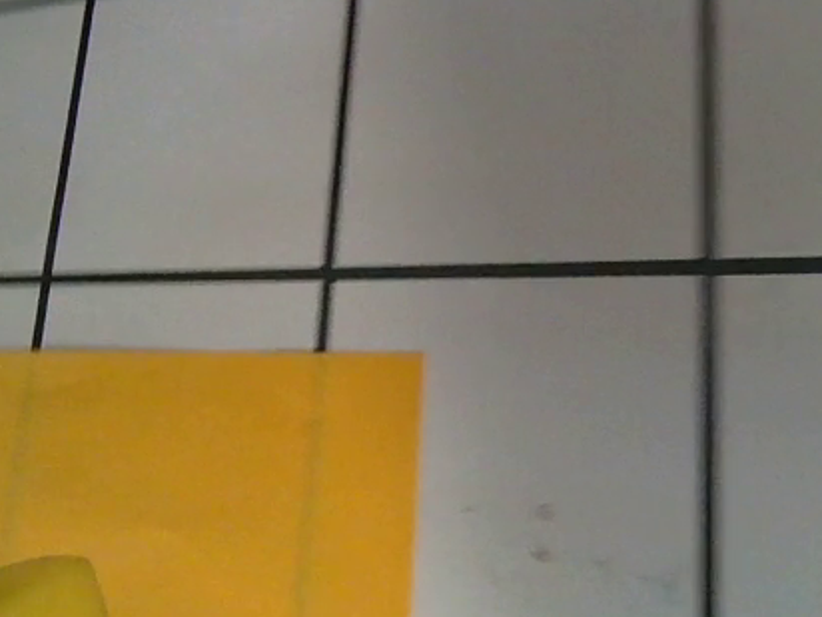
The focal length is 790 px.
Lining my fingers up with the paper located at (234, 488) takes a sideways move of 6.5 centimeters to the left.
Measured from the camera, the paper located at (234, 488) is 21.2 centimeters away.
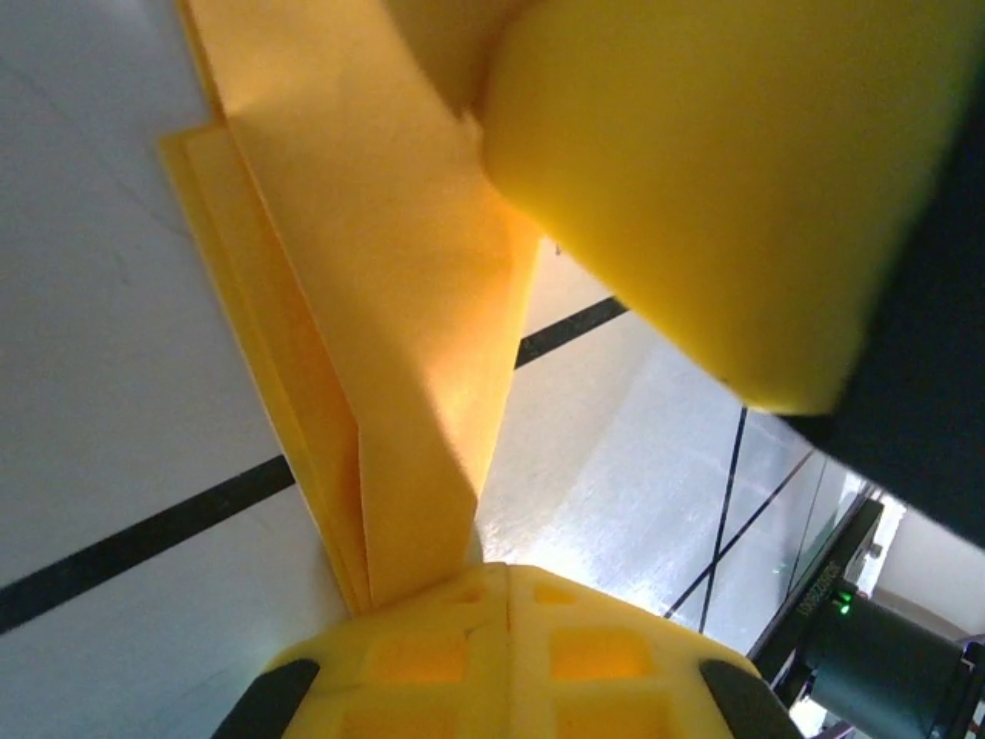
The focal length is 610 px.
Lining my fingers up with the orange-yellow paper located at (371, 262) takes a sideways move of 1.3 centimeters to the left.
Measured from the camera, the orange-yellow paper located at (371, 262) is 5.8 centimeters away.
